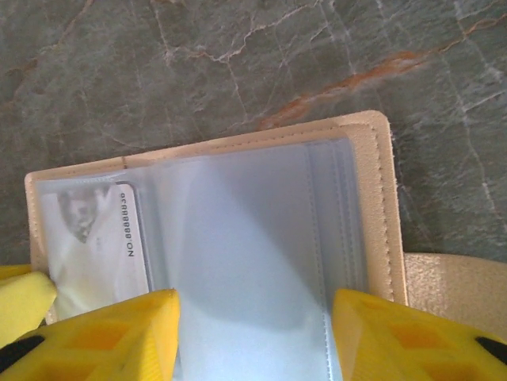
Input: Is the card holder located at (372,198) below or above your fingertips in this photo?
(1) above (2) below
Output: (1)
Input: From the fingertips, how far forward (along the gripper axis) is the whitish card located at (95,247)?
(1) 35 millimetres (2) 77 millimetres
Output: (1)
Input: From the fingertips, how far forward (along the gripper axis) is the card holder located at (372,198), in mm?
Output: 7 millimetres
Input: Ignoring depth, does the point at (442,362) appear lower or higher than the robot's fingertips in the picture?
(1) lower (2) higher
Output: (1)
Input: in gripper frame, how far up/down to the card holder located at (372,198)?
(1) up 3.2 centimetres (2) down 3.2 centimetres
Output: (1)
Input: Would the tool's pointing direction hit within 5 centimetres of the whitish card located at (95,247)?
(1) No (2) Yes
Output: (1)
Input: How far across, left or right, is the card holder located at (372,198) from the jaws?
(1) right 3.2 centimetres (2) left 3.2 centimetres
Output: (1)
